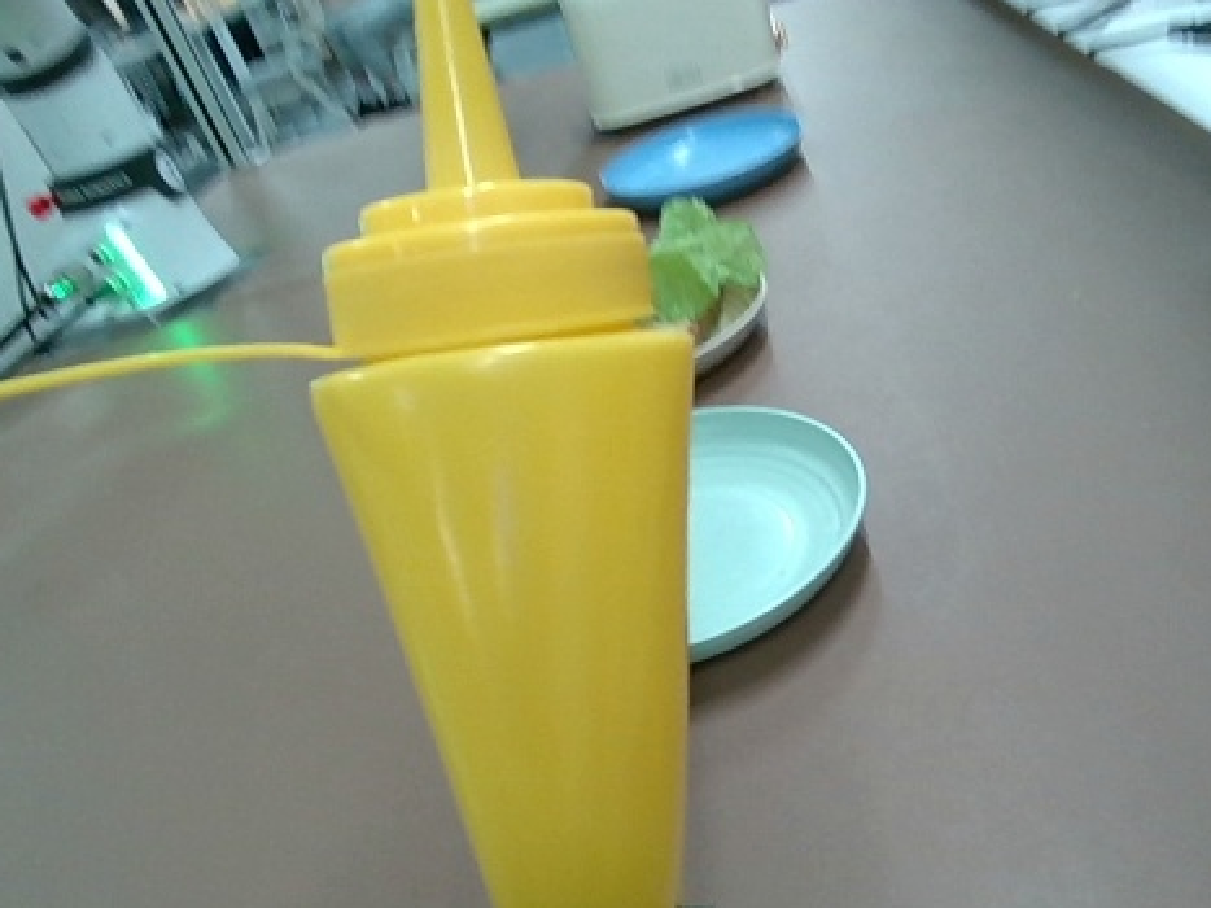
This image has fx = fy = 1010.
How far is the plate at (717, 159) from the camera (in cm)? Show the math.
Actual span: about 18.8 cm
Edge pixels: (605, 183), (800, 140)
Apparent span = sqrt((800 - 605)^2 + (183 - 140)^2) = 200 px
Depth = focal length * actual span / apparent span = 1010 * 18.8 / 200 = 94.9 cm
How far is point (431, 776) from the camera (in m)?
0.429
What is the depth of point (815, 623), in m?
0.440
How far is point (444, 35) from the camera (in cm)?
10.5
